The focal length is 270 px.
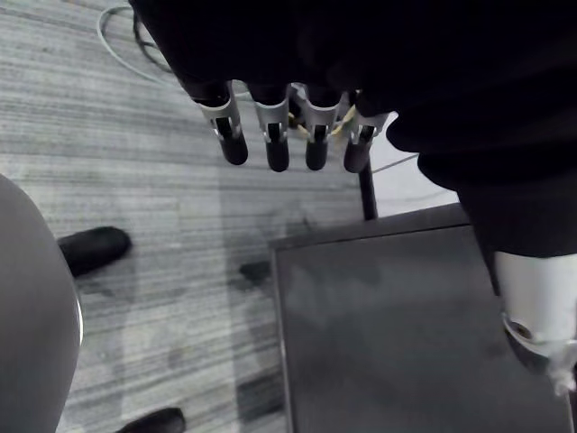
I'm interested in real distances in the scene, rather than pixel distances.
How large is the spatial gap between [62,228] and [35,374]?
441mm

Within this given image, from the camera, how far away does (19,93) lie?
0.510 metres

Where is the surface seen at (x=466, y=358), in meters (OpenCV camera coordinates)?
(0.130, 0.102, 0.208)

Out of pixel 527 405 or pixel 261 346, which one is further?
pixel 261 346

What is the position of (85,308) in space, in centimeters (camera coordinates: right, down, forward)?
(-39.1, 15.5, 50.6)

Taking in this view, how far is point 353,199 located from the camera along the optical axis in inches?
36.07

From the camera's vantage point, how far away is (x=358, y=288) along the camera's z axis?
29.1cm

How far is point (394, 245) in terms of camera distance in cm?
25.3

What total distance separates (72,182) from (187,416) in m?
0.523

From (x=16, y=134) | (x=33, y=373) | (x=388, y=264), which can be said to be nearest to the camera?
(x=33, y=373)

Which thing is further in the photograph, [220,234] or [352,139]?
[220,234]

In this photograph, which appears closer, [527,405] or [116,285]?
[527,405]

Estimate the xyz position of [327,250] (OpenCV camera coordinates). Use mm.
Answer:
(38, 31, 328)

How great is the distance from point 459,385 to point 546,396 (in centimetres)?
5.7

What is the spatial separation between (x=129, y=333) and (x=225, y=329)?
0.192 metres

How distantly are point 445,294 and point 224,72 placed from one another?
22.3 cm

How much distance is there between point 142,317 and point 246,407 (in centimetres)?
31.4

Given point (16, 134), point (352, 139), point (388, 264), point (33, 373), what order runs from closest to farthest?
point (352, 139), point (33, 373), point (388, 264), point (16, 134)

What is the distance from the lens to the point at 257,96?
12.3 cm

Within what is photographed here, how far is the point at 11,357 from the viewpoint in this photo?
15.6 cm

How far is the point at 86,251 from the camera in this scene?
492mm

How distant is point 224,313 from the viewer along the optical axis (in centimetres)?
63.2

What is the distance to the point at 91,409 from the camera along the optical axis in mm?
487
